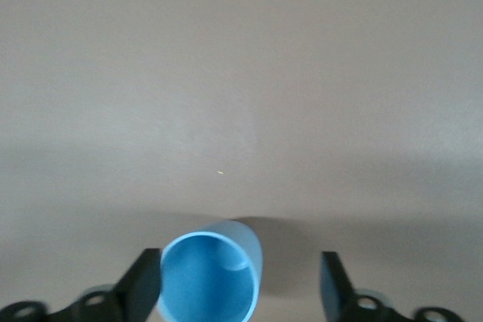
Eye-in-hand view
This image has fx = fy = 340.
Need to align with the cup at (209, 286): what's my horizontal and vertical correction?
0.039 m to the left; 0.079 m down
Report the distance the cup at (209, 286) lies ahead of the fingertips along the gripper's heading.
0.142 m
